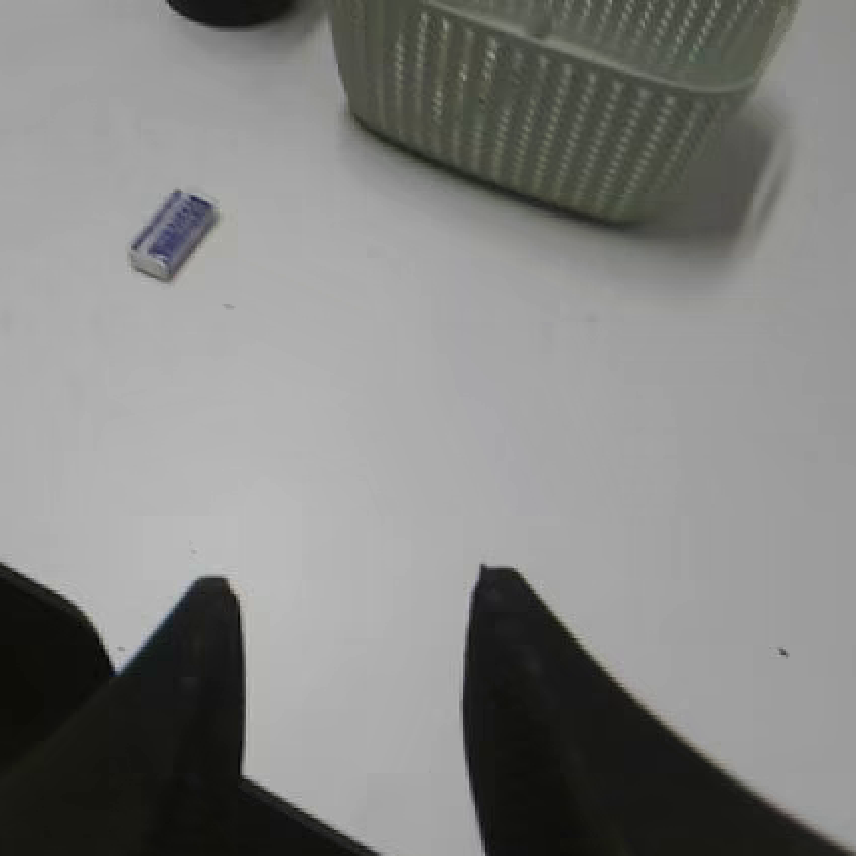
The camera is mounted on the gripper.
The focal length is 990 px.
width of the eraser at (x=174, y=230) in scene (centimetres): 2.5
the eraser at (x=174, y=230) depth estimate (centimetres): 45.2
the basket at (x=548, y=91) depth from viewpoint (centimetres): 42.0
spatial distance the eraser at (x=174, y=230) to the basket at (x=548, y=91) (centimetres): 17.5
